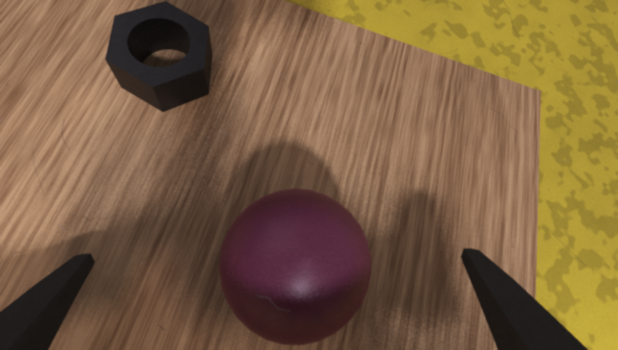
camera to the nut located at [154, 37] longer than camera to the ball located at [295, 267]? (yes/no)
yes
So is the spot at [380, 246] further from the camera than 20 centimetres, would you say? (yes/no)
no
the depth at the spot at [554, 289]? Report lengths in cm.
13.8
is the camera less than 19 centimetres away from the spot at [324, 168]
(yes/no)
yes
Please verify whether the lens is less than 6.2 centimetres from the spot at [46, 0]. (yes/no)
no
